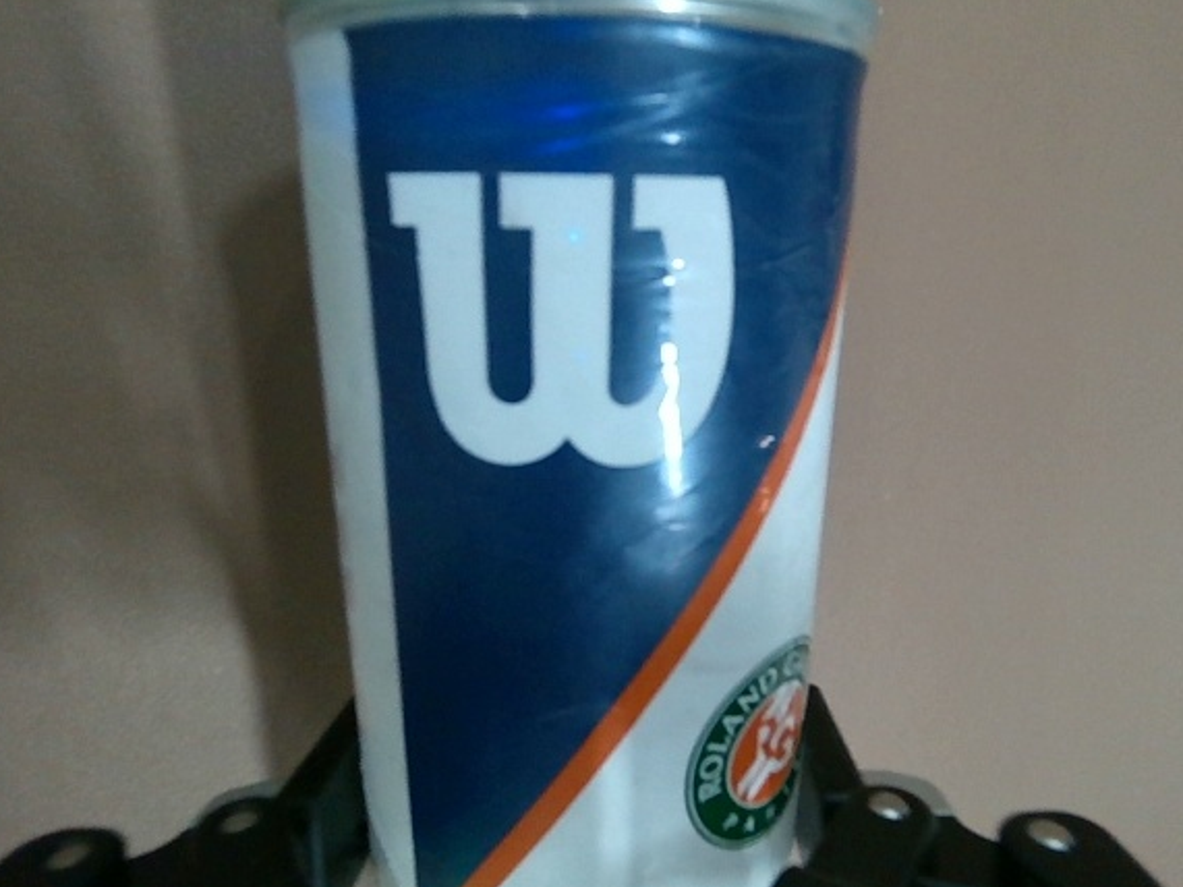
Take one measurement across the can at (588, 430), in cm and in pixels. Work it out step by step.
Actual size ≈ 6.2 cm
Endpoints: (330, 430), (829, 430)
Size in pixels = 829 - 330 = 499 px
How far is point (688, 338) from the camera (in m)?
0.087
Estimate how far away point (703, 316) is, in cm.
8.7
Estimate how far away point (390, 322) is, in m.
0.088
